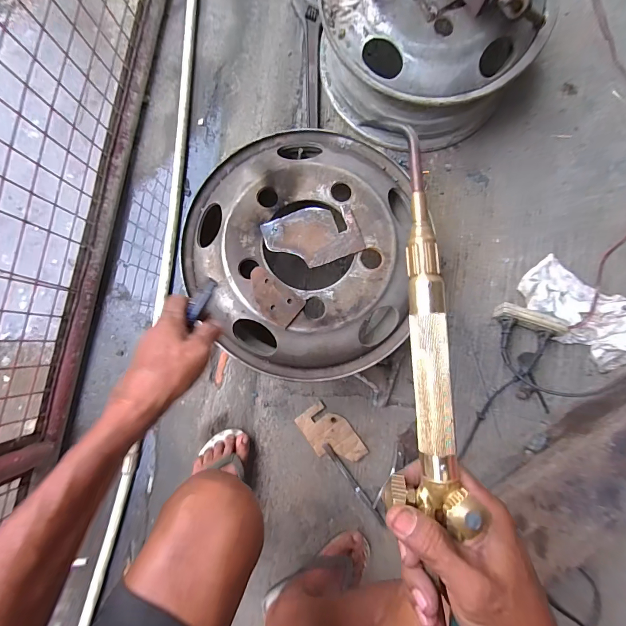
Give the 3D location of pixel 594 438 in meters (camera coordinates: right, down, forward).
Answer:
(0.487, 0.217, 0.594)

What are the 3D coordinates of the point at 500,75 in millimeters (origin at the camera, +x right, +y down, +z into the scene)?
(337, -427, 618)

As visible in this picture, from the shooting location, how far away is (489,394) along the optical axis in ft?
2.432

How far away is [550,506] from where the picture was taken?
0.580 meters

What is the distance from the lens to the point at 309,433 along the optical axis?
2.430 ft

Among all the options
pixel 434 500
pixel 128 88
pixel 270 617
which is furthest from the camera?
pixel 128 88

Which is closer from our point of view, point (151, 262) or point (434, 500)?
point (434, 500)

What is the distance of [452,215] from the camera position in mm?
775

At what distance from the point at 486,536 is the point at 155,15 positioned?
1120 mm

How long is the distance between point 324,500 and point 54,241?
2.451 ft

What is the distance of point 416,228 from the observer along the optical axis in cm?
26.9

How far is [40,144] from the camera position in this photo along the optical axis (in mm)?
580

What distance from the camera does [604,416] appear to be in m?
0.620

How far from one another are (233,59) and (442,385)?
903 mm

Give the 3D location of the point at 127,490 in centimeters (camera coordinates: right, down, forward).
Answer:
(-39.4, 37.8, 72.8)

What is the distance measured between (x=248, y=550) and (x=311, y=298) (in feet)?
1.110

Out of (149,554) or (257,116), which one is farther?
(257,116)

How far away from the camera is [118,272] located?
84.4 cm

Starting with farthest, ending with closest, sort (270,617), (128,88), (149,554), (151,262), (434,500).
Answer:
(151,262) > (128,88) > (270,617) > (149,554) > (434,500)

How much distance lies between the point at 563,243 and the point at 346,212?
0.554 meters

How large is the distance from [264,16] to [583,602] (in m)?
1.471

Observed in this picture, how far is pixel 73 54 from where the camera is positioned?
2.054 feet

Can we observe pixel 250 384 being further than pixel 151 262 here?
No
